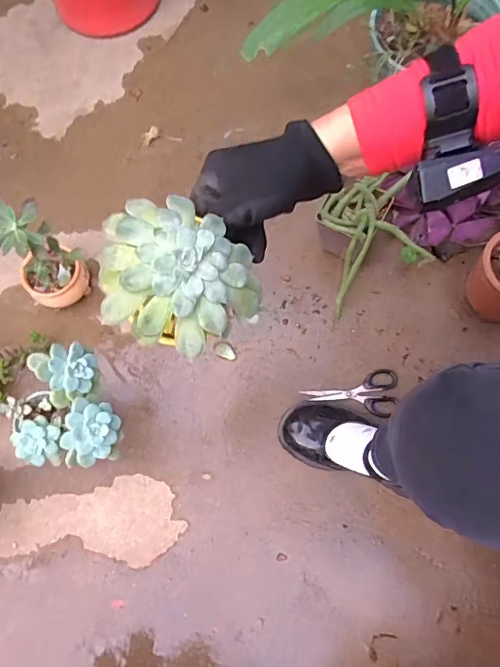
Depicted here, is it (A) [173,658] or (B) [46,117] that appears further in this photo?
(B) [46,117]

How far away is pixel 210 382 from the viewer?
79.7 cm

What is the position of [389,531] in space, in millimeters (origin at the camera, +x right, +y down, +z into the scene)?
(214, 304, 700)

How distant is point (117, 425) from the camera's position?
655mm

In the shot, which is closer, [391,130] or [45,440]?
[391,130]

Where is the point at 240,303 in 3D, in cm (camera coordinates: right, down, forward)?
(-0.7, -2.2, 38.7)

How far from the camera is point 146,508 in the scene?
0.741 m

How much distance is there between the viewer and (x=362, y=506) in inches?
28.20

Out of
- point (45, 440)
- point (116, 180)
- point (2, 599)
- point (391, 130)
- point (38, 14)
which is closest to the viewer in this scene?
point (391, 130)

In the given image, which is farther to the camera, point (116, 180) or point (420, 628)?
point (116, 180)

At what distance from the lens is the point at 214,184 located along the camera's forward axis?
0.409 m

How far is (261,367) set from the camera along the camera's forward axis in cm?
79.7

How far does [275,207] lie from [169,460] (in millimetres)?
496

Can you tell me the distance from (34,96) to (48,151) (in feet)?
0.445

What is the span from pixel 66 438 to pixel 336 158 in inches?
18.98

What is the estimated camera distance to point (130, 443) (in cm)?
77.7

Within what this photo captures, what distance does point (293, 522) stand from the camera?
28.17 inches

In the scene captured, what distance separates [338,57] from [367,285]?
42.2 centimetres

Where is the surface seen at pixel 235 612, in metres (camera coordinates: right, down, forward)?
(-0.022, 0.416, 0.680)

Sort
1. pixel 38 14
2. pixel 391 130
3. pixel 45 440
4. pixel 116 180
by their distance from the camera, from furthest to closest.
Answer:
pixel 38 14 → pixel 116 180 → pixel 45 440 → pixel 391 130

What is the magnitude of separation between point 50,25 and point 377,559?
1185mm

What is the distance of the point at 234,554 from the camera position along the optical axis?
70.5cm

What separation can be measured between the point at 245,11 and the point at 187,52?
141mm
